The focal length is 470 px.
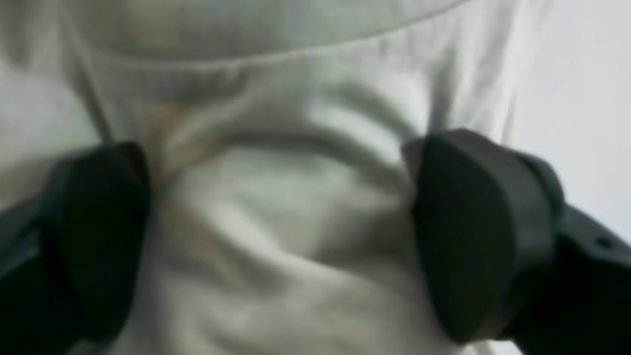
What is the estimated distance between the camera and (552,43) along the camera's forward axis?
138 mm

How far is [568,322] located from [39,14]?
0.443 feet

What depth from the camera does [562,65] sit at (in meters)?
0.137

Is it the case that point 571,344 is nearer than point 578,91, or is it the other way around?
point 571,344

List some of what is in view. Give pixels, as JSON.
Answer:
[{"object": "khaki-beige T-shirt", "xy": [289, 289]}]

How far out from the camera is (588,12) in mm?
141

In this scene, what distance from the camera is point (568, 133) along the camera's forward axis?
133 millimetres

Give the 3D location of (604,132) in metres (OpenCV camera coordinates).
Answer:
(0.080, -0.012, 0.133)

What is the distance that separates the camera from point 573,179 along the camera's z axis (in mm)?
130

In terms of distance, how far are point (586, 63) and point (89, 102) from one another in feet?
0.448

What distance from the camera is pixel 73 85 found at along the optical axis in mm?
115

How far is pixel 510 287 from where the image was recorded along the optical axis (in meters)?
0.072

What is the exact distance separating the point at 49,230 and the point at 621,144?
0.142 m

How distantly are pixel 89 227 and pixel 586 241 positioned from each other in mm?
82

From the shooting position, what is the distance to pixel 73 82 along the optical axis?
0.115 meters

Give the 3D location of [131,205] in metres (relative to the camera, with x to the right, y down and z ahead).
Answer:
(-0.038, 0.006, 0.095)
